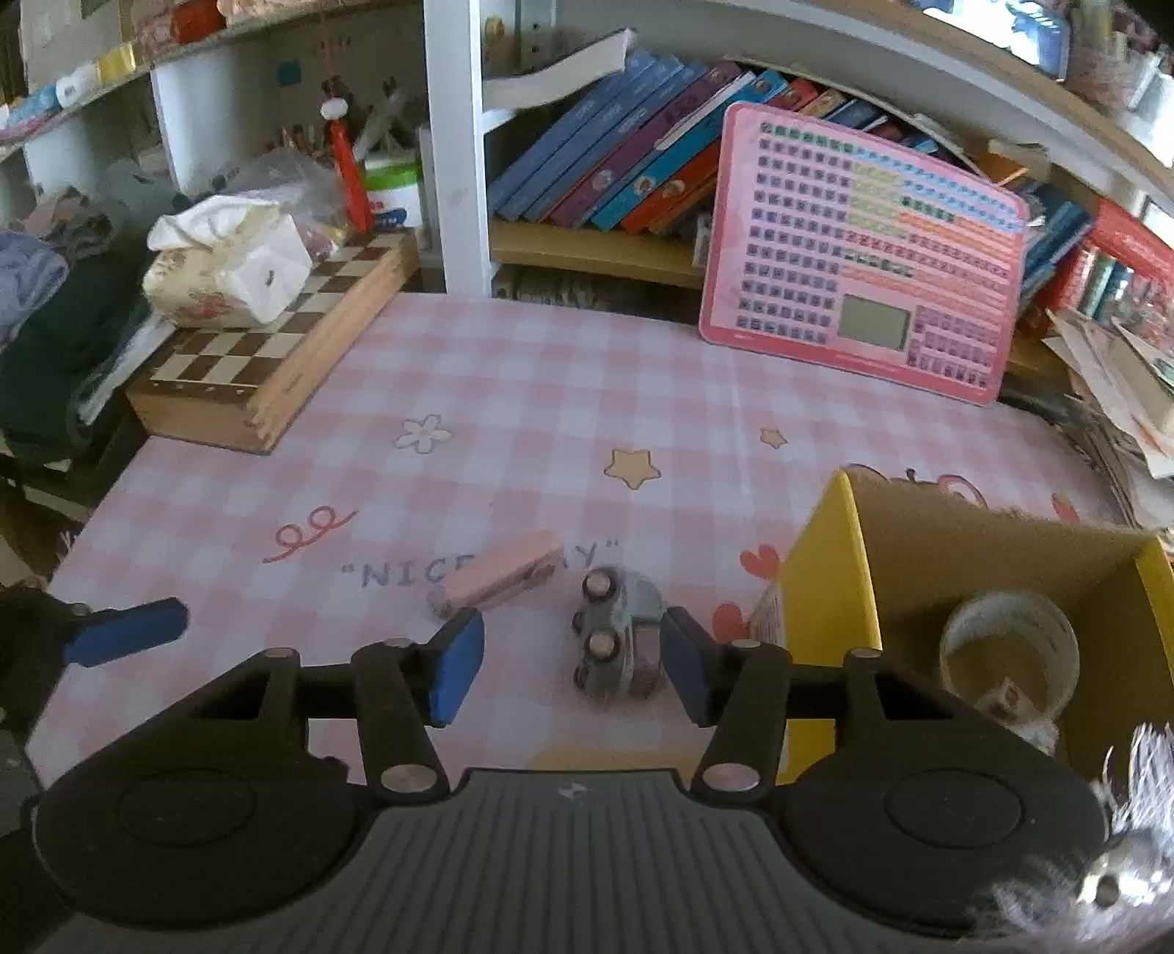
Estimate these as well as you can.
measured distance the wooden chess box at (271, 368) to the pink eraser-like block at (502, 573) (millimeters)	221
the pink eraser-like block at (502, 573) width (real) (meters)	0.028
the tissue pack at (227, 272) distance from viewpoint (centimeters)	31.1
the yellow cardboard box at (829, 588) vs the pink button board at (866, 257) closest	yellow cardboard box
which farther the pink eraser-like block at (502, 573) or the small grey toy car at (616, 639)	pink eraser-like block
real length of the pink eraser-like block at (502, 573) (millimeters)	73
